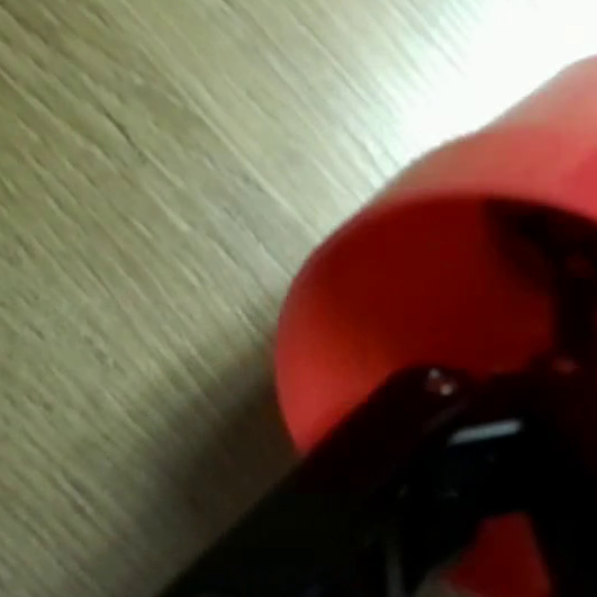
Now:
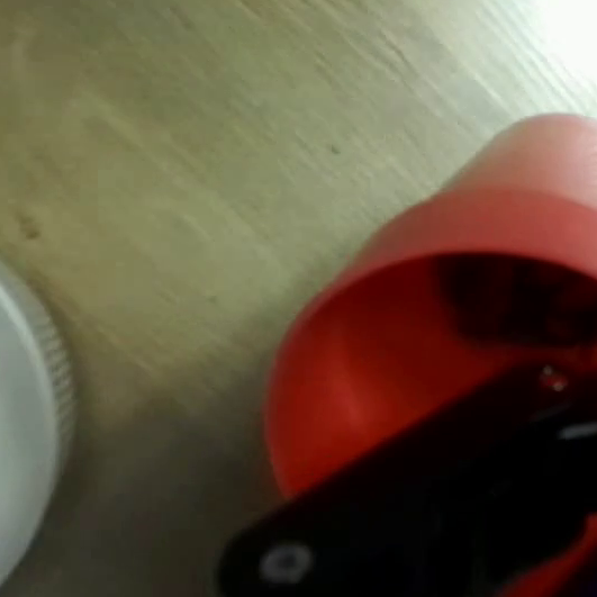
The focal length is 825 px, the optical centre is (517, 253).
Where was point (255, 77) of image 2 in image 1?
out of view
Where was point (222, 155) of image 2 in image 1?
out of view
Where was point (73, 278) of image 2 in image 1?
out of view
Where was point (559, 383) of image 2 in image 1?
on the gripper
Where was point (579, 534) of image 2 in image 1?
on the gripper
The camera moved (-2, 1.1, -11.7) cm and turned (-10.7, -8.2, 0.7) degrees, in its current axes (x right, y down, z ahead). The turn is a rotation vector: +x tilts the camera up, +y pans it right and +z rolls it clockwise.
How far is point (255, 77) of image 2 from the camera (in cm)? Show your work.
Same point in image 1: out of view, so can't triangulate
Depth ~ 30.3 cm
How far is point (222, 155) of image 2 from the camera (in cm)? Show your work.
Same point in image 1: out of view, so can't triangulate
Depth ~ 30.4 cm
